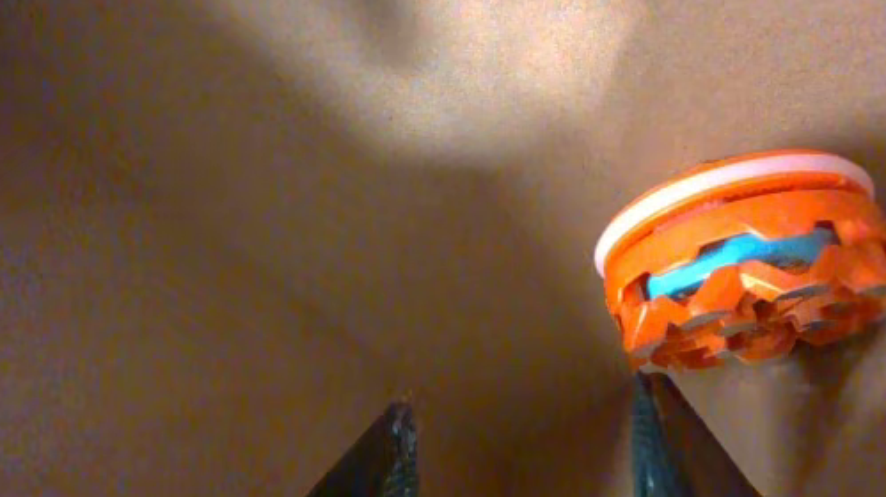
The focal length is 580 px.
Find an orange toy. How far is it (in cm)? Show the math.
Pixel: (748, 258)
Edge pixels: (606, 296), (884, 221)
Span in the image = √((884 − 606)² + (296 − 221)²) = 288 px
Actual span ≈ 5.0 cm
Depth = focal length × actual span / span in the image = 580 × 5.0 / 288 = 10.1 cm
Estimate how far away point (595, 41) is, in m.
0.113
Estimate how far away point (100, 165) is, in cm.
13.6
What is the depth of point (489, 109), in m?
0.122
